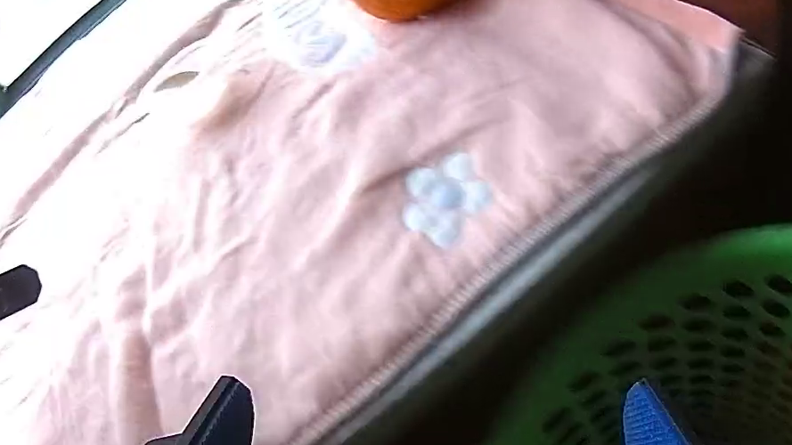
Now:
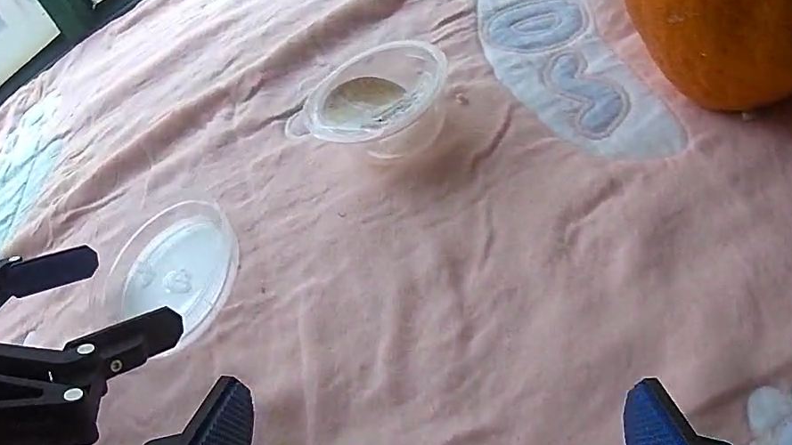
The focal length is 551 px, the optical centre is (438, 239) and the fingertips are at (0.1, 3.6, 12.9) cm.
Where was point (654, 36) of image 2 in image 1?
out of view
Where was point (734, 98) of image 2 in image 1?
[401, 6]
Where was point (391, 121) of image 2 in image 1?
[196, 95]
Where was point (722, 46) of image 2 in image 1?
out of view
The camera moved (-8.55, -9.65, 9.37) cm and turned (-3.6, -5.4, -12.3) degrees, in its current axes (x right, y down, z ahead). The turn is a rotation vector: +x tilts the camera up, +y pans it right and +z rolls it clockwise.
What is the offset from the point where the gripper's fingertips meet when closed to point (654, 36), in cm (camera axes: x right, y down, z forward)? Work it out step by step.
Same point in image 1: out of view, so can't triangulate
Depth ~ 20.7 cm
Right of the camera ~ 9.1 cm
Down from the camera ~ -8.5 cm
From the fingertips = (right, down, depth) - fingertips = (9.1, -8.5, 20.7) - (0.1, 3.6, 12.9) = (9.0, -12.1, 7.8) cm
Would the fingertips close on that exact spot? no
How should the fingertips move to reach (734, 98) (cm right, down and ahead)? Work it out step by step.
Same point in image 1: (401, 6)
Lens distortion: too large to triangulate
Depth ~ 20.1 cm
Right of the camera ~ 12.4 cm
Down from the camera ~ -5.9 cm
From the fingertips = (right, down, depth) - fingertips = (12.4, -5.9, 20.1) - (0.1, 3.6, 12.9) = (12.3, -9.5, 7.2) cm
Would the fingertips close on that exact spot? no
